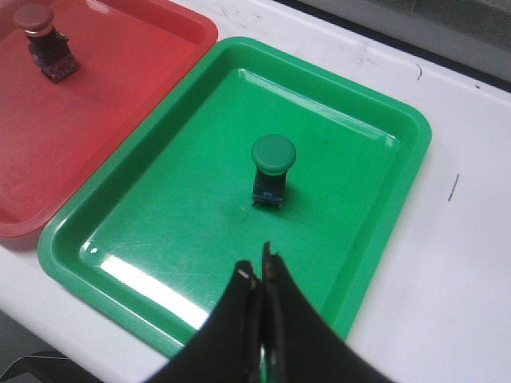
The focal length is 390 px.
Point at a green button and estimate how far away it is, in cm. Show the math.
Position in the image: (274, 153)
Edge pixels: (252, 154), (295, 154)
Apparent size = 295 - 252 = 43 px
True size ≈ 3.6 cm
Distance from the camera = focal length * true size / apparent size = 390 * 3.6 / 43 = 32.7 cm
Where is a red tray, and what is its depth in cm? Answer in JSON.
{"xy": [136, 47], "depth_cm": 48.4}
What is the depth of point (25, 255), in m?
0.347
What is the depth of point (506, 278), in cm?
36.0
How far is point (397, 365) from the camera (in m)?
0.320
